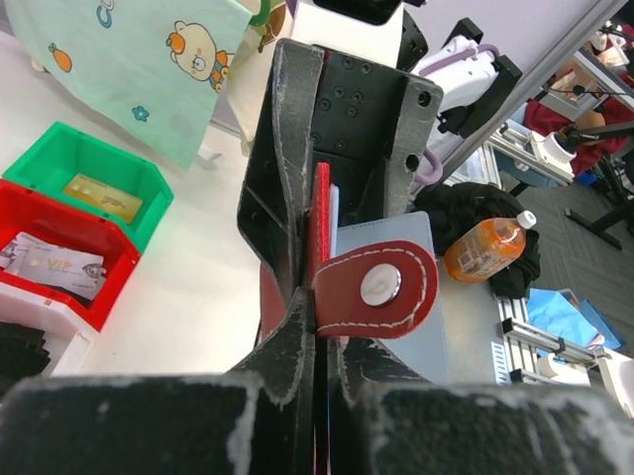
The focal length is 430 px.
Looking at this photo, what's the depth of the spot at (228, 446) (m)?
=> 0.032
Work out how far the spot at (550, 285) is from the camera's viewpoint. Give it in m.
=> 2.697
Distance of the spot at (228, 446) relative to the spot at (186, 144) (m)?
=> 0.669
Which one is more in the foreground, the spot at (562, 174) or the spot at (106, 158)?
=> spot at (106, 158)
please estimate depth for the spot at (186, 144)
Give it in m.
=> 0.655
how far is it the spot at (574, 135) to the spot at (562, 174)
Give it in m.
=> 0.134
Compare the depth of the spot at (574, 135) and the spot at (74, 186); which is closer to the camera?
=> spot at (74, 186)
